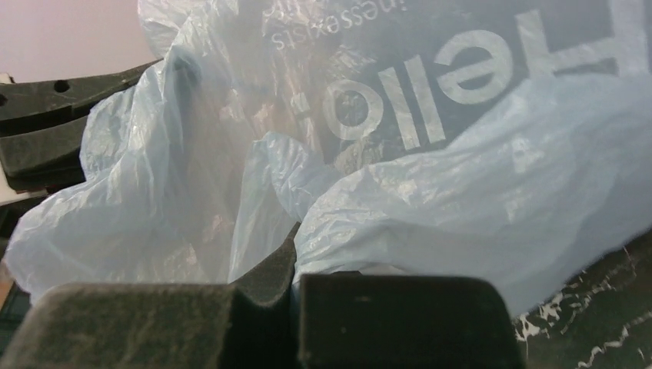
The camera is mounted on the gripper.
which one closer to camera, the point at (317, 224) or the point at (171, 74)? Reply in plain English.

That's the point at (317, 224).

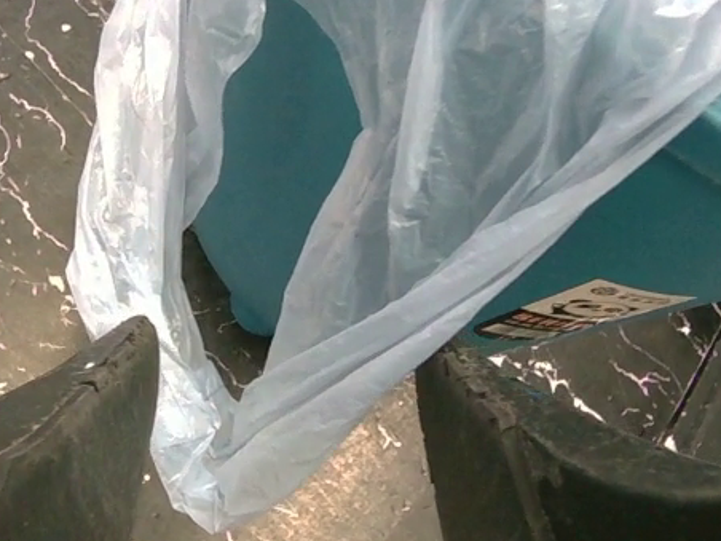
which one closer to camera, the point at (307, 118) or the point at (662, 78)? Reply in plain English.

That's the point at (662, 78).

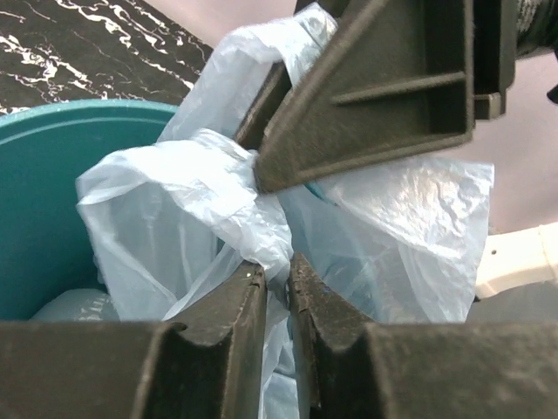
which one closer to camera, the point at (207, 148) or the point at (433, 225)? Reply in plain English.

That's the point at (207, 148).

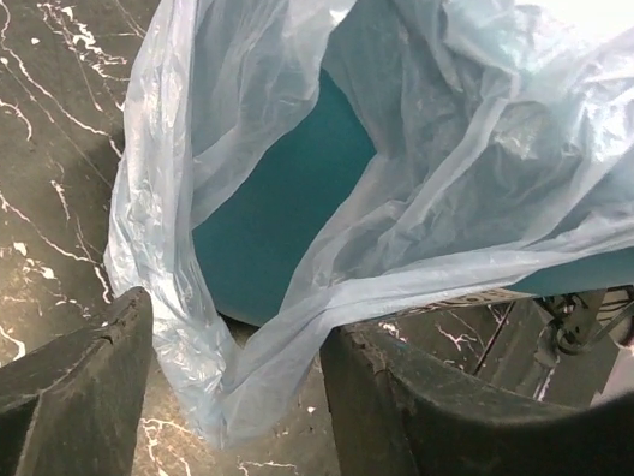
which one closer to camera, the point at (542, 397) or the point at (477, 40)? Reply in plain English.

That's the point at (477, 40).

